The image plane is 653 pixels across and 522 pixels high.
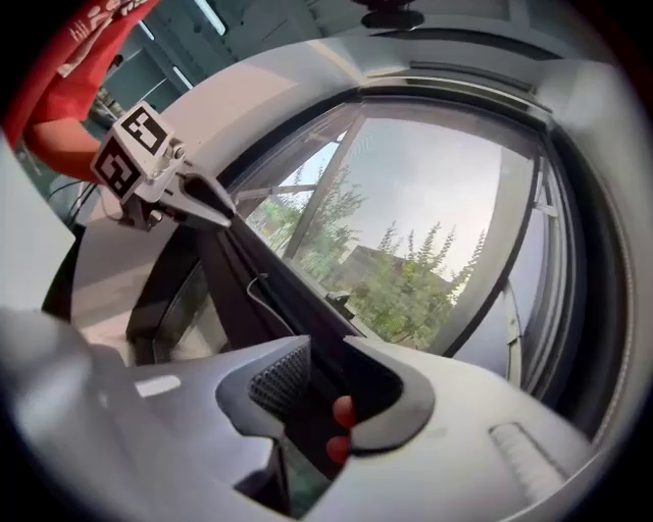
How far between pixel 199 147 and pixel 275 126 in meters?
0.234

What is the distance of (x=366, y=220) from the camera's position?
506 mm

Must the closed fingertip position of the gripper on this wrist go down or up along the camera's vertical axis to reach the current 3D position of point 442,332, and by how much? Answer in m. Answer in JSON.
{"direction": "down", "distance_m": 0.147}

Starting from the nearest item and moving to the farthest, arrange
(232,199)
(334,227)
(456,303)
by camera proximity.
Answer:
(456,303)
(232,199)
(334,227)

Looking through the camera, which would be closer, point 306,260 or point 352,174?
point 352,174

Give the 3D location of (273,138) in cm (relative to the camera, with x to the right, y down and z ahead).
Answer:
(-15.7, -37.5, 38.3)

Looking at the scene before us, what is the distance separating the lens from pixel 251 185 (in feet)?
1.368

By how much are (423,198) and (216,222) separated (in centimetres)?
51.6

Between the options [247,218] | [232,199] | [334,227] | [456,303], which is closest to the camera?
[456,303]

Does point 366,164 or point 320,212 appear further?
point 320,212

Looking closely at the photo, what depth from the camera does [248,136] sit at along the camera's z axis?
1.128 ft

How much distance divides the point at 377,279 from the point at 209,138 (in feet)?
2.065

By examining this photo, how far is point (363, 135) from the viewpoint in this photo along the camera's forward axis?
0.523 meters

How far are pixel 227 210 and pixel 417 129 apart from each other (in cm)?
65.3

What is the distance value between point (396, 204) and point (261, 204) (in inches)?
17.72

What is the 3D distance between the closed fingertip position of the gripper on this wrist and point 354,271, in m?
0.431

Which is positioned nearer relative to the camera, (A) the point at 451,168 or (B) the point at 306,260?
(A) the point at 451,168

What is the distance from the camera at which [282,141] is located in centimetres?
38.9

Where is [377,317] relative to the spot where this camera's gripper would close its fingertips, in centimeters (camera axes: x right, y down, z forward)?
(17.0, 12.6, 36.0)

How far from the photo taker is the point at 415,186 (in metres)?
0.418

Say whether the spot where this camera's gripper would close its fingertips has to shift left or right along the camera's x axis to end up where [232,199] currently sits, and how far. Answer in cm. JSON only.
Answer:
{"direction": "left", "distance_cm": 27.1}

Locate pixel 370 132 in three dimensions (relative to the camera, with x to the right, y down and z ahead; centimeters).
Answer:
(18.2, -52.6, 50.6)

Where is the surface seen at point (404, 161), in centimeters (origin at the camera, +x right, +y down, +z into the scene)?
(26.6, -33.9, 43.7)

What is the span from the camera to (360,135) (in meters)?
0.531

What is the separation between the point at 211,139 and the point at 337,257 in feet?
1.752

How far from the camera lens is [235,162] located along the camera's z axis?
1.192ft

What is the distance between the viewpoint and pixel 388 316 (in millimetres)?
450
